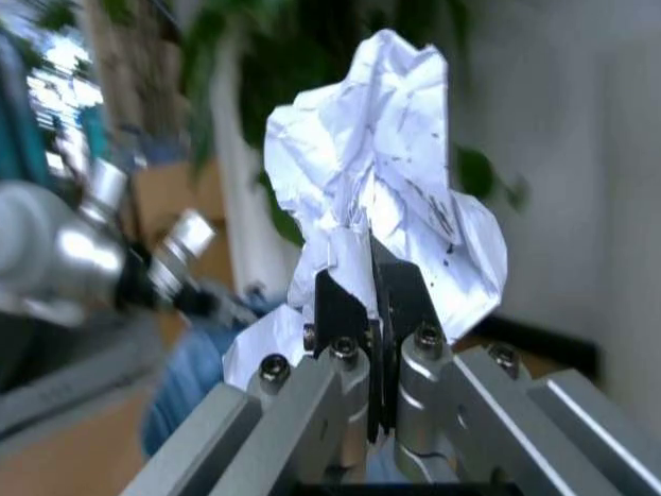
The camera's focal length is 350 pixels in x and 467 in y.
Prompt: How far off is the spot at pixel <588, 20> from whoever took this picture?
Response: 72.0 centimeters

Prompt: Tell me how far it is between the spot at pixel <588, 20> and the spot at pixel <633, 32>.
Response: 8.5 centimeters

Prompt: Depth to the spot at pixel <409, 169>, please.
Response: 16.2 centimeters

